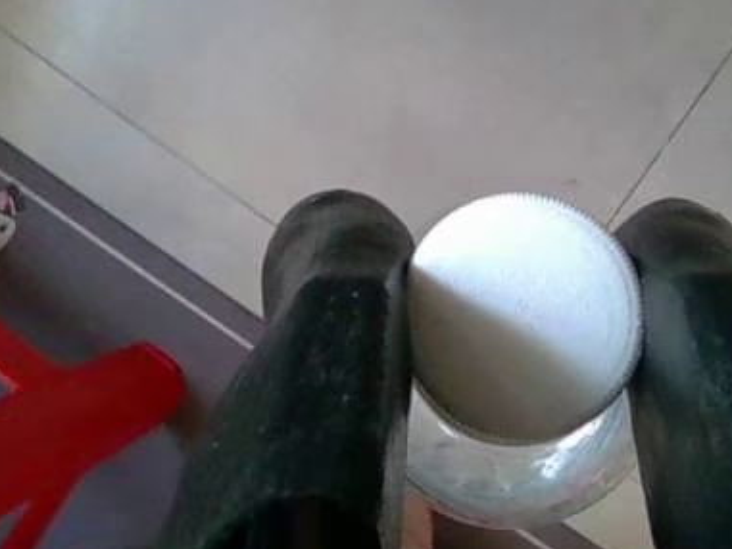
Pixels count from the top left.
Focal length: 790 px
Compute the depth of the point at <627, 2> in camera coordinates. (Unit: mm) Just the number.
579
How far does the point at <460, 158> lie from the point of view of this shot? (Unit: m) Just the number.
0.645
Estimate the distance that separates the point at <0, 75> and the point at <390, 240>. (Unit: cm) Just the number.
79.8
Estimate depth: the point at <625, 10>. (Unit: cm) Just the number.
58.1
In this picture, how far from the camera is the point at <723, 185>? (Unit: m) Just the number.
0.582
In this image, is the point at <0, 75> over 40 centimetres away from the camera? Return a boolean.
true
